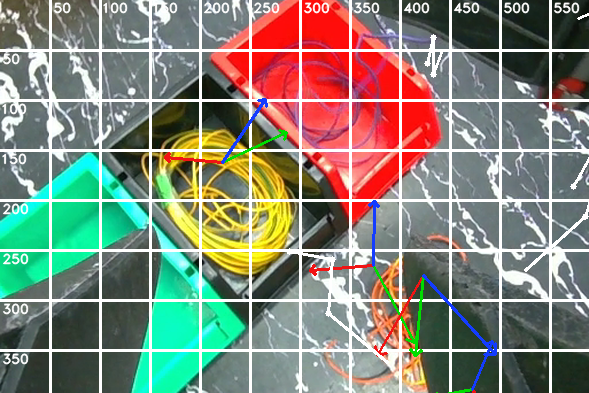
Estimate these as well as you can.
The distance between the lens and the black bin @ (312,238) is 0.410 m.
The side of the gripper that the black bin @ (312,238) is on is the right.
